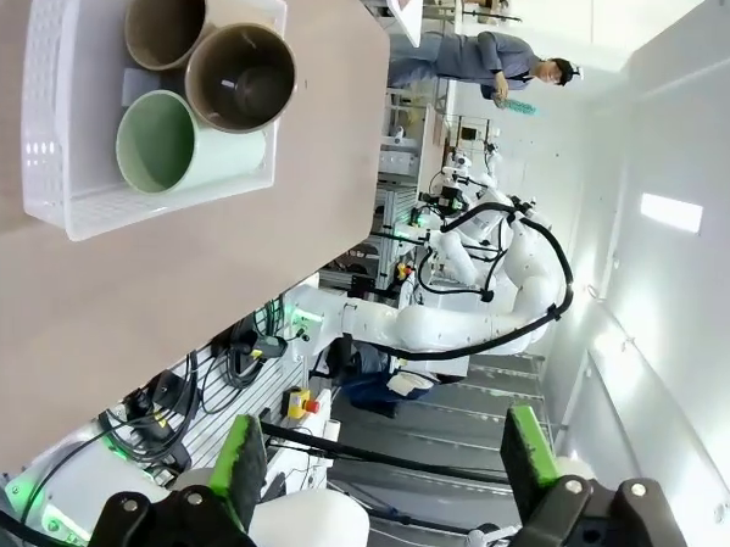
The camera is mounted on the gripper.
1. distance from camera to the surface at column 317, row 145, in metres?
approximately 0.77 m
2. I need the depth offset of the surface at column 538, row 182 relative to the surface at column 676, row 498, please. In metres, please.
approximately 2.71 m
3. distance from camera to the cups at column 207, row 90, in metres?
approximately 0.31 m
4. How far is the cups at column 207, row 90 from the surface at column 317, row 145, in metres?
approximately 0.47 m
